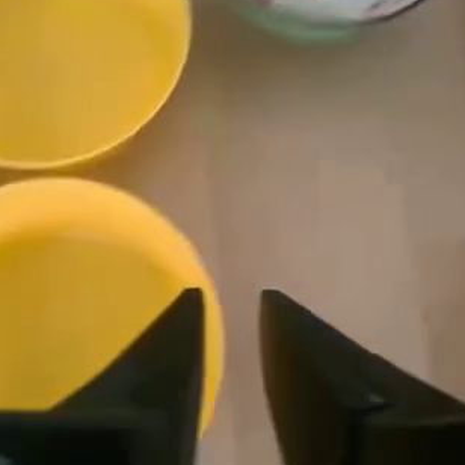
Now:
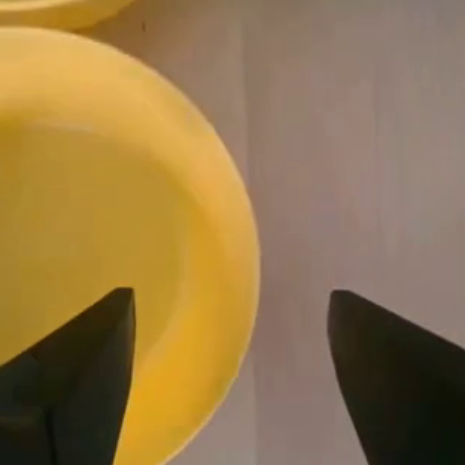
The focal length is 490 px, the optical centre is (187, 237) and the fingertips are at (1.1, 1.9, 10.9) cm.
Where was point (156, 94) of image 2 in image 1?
[142, 214]
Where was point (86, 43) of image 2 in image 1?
[95, 184]
